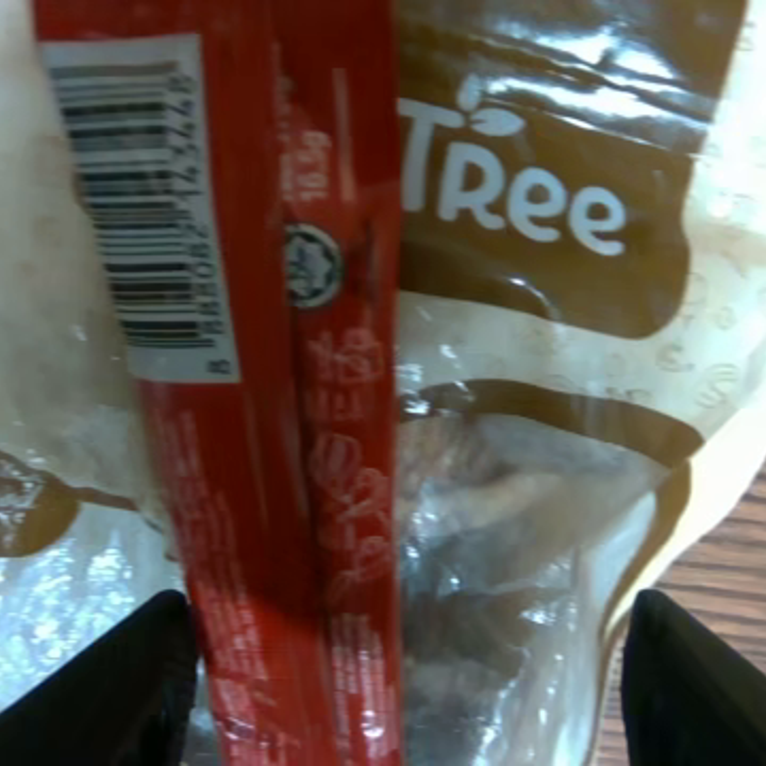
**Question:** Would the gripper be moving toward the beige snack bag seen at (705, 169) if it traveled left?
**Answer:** no

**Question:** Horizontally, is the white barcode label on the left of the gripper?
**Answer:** yes

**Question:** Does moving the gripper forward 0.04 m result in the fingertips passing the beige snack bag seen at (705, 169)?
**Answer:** yes

